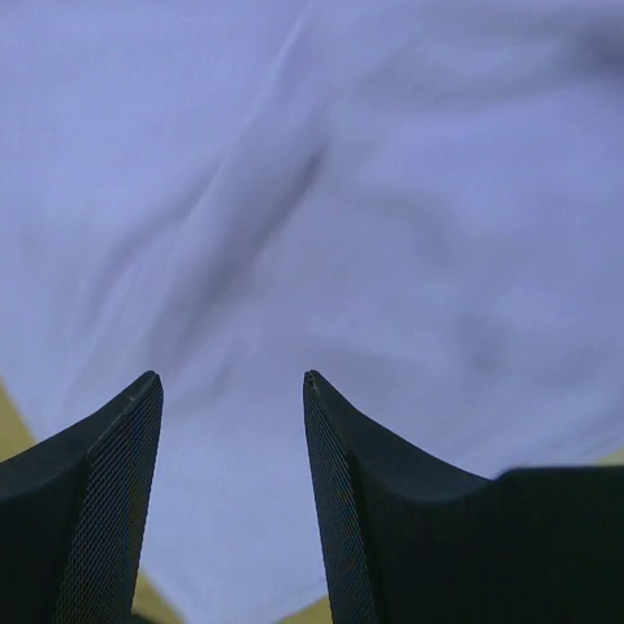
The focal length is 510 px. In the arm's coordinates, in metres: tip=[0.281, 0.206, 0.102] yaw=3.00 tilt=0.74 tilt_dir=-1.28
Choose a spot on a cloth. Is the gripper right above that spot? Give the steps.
Cloth: pixel (398, 198)
Spot straight below the gripper: (307, 318)
Gap right in the picture ≈ 0.037 m
Gap up in the picture ≈ 0.053 m
Picture right, in the arm's axes = (cos(yaw), sin(yaw)) = (cos(3.00), sin(3.00)) = (-0.990, 0.141)
Picture up, in the arm's axes = (-sin(yaw), cos(yaw)) = (-0.141, -0.990)
Move = gap right * picture right + gap up * picture up = 0.037 * (-0.990, 0.141) + 0.053 * (-0.141, -0.990) = (-0.044, -0.047) m
New position = tip + move = (0.281, 0.206) + (-0.044, -0.047) = (0.237, 0.159) m
Distance to move = sqrt((-0.044)^2 + (-0.047)^2) = 0.064 m
Lined up (within 0.02 m)? 0.064 >= 0.02, so no
